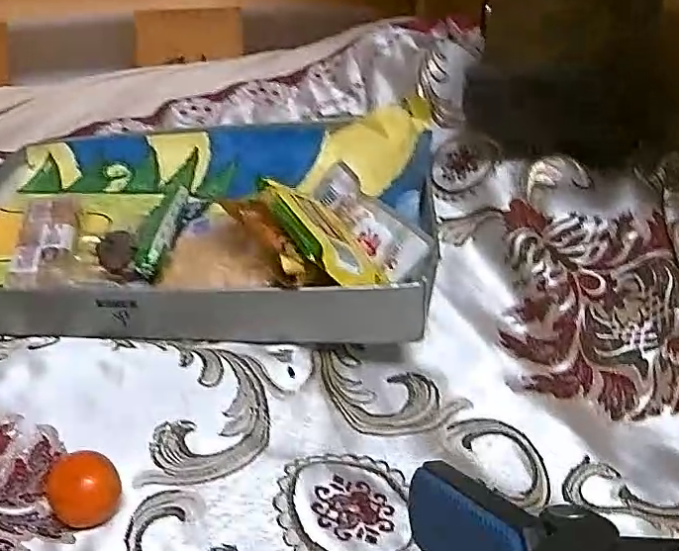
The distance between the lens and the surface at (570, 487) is 314 millimeters.
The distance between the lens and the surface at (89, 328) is 398 millimeters.
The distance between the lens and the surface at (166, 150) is 605 millimeters.
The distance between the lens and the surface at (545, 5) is 451 millimeters.
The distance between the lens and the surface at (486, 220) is 473 millimeters.
